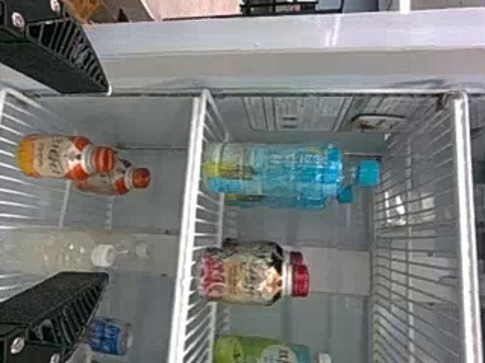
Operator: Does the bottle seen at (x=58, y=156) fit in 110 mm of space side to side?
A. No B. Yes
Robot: B
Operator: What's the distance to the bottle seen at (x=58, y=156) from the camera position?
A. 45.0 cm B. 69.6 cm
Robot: A
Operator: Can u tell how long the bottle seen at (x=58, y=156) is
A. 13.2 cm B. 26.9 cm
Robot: A
